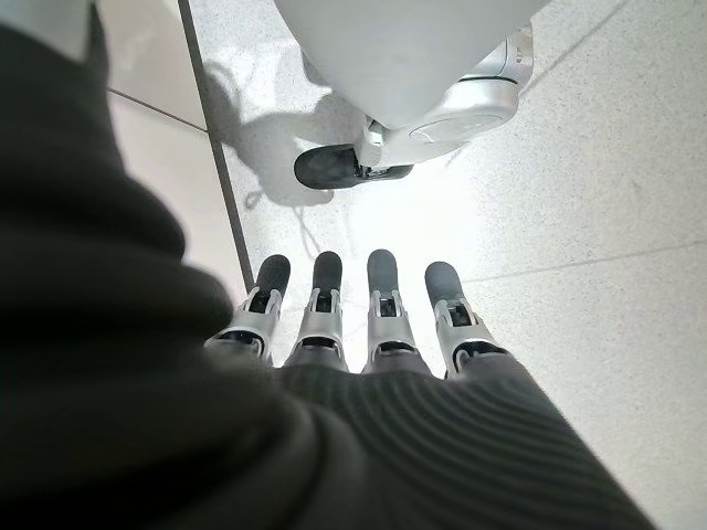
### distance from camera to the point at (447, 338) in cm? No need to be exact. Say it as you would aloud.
nine centimetres

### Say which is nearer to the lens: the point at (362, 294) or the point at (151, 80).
the point at (151, 80)

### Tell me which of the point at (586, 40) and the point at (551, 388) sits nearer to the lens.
the point at (586, 40)

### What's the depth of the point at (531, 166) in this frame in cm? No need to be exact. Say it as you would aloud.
forty-eight centimetres

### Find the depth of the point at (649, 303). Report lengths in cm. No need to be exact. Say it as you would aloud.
forty-nine centimetres

